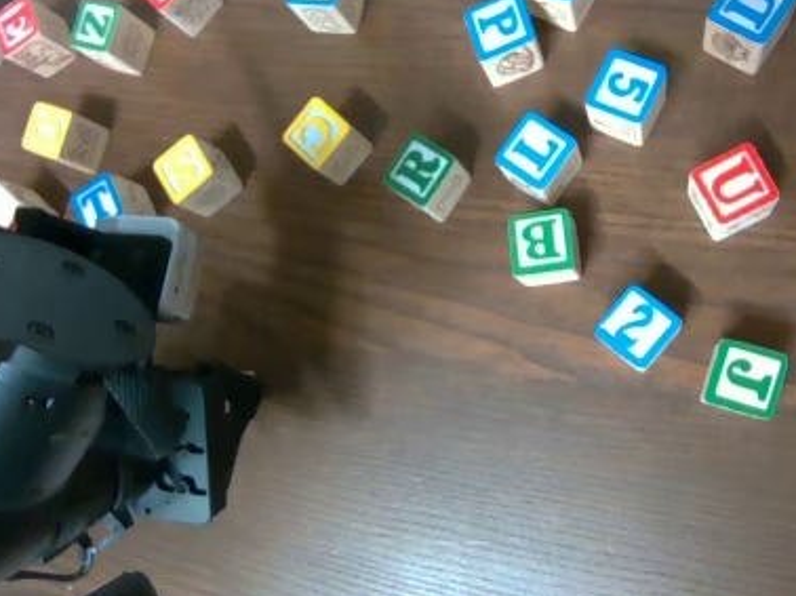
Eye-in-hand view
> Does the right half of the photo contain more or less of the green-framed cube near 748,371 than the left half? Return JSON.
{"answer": "more"}
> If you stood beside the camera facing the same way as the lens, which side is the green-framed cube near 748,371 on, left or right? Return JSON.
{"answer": "right"}
